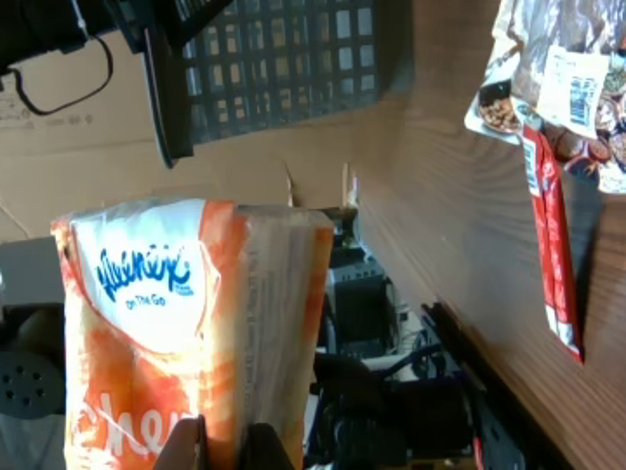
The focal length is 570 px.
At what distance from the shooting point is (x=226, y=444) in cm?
8.7

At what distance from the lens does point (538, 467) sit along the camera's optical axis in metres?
0.417

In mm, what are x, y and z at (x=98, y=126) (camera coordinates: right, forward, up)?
(-362, 912, 184)

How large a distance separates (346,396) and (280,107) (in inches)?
12.11

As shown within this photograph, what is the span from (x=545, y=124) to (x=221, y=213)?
29.1 centimetres

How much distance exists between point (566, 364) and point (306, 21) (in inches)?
15.38

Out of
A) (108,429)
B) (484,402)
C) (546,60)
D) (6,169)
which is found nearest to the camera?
(108,429)

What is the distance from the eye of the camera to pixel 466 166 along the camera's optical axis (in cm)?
52.1

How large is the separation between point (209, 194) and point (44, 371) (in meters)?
0.612

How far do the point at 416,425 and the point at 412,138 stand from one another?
324mm

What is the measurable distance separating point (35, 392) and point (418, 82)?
0.486 m

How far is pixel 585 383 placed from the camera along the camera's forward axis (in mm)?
374

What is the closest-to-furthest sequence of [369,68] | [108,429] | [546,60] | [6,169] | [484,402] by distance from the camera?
[108,429] → [546,60] → [484,402] → [369,68] → [6,169]

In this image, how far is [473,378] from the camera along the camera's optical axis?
50.0 cm

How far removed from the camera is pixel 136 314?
103mm

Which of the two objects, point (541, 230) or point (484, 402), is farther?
point (484, 402)

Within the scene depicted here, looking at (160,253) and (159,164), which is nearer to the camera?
(160,253)

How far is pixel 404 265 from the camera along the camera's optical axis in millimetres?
763

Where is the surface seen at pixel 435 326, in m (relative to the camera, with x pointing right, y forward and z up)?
(0.125, 0.609, -0.096)

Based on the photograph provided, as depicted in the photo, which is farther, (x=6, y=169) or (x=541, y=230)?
(x=6, y=169)

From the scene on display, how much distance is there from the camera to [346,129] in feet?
3.359

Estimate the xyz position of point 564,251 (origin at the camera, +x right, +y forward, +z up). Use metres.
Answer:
(0.142, 0.345, -0.010)

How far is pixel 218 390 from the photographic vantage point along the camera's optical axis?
0.087 meters
